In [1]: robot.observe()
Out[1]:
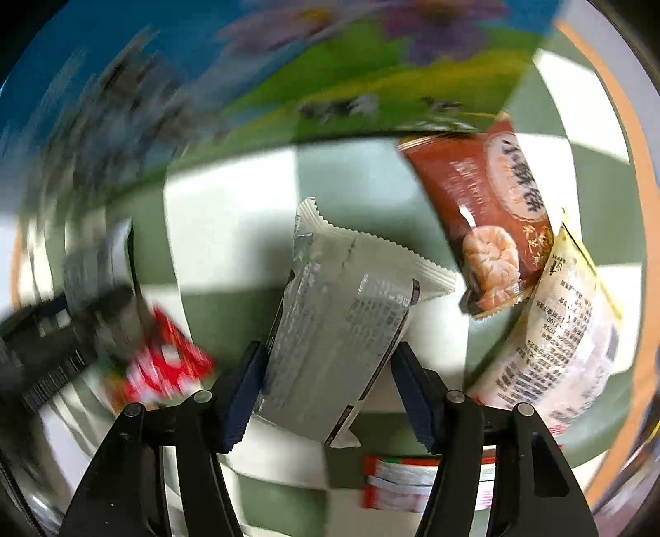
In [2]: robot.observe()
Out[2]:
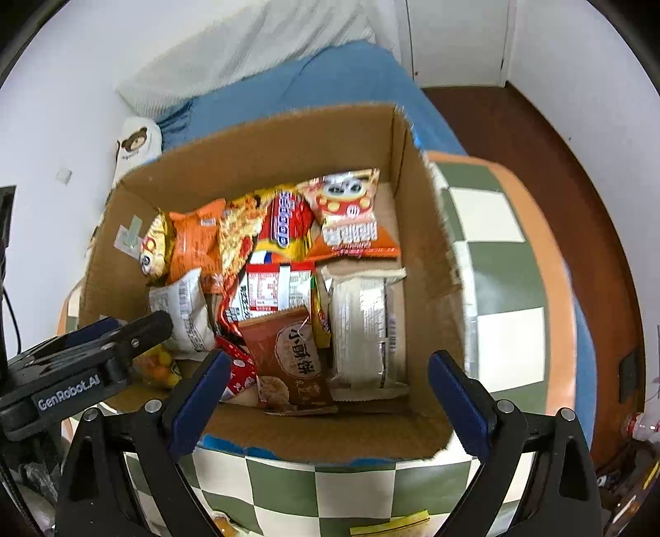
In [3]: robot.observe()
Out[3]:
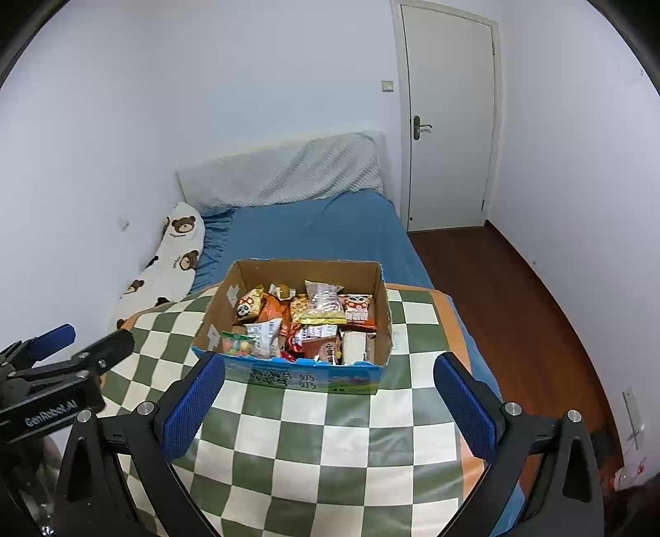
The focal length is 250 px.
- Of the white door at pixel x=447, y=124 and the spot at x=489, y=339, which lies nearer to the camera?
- The spot at x=489, y=339.
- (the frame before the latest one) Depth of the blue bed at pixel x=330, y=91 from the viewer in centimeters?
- Around 83.1 cm.
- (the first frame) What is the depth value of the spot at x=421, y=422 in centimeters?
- Around 7.0 cm.
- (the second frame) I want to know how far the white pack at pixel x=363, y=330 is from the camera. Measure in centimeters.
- Around 19.8 cm.
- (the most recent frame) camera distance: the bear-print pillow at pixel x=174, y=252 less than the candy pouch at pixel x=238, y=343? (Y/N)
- N.
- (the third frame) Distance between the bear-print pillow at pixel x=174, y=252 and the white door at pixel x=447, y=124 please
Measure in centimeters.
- Around 214.8 cm.
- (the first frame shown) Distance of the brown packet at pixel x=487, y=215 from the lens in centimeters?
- Around 9.6 cm.
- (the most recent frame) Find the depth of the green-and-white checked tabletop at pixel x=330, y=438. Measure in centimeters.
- Around 38.6 cm.
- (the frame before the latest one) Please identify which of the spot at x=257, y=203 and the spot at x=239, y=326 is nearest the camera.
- The spot at x=239, y=326.
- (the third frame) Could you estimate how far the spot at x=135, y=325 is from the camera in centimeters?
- Around 56.6 cm.
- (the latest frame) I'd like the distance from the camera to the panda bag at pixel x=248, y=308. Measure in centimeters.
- Around 54.0 cm.
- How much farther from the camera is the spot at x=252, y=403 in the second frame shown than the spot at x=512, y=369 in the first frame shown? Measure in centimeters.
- 12.7 cm.
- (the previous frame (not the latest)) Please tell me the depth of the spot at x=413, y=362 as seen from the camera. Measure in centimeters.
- Around 19.4 cm.
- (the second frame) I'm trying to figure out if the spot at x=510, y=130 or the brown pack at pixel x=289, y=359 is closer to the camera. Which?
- The brown pack at pixel x=289, y=359.
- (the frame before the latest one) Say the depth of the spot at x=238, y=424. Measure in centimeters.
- Around 15.8 cm.
